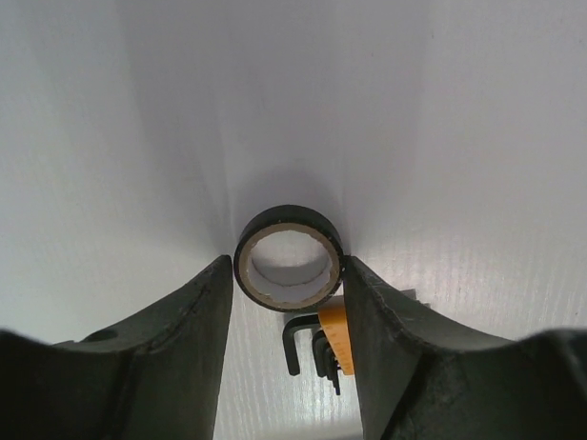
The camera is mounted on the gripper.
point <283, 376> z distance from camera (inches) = 7
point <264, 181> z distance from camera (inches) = 5
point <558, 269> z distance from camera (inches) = 6
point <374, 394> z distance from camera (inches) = 4
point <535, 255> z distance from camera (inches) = 6
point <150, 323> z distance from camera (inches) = 3
